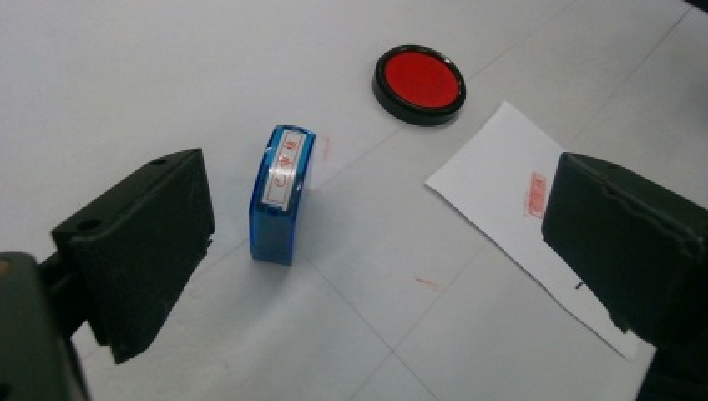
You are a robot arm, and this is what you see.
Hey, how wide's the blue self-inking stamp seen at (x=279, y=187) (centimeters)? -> 1.8
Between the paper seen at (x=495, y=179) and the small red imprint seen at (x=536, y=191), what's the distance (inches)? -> 1.2
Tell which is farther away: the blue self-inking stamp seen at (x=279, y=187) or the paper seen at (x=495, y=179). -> paper
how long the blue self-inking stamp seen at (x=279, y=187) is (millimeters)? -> 67
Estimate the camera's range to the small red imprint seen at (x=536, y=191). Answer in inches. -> 9.7
